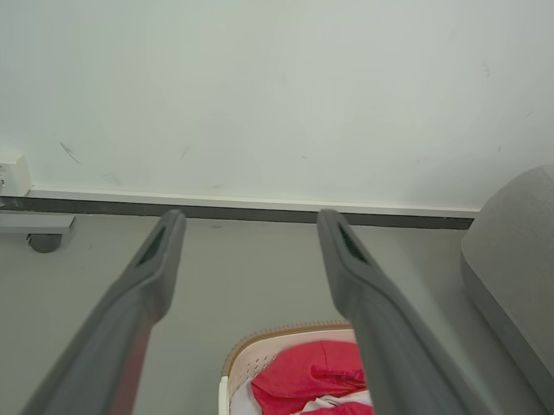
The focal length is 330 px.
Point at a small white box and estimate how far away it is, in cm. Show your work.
Location: (4, 164)
Edge pixels: (0, 153), (11, 196)
Span in the image = √((11 − 0)² + (196 − 153)²) = 44 px
Actual span ≈ 9.8 cm
Depth = focal length × actual span ÷ span in the image = 330 × 9.8 ÷ 44 = 73.5 cm
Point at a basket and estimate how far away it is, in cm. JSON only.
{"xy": [259, 347], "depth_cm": 44.5}
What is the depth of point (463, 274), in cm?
68.4
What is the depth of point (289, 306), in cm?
66.4
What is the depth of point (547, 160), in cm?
80.5
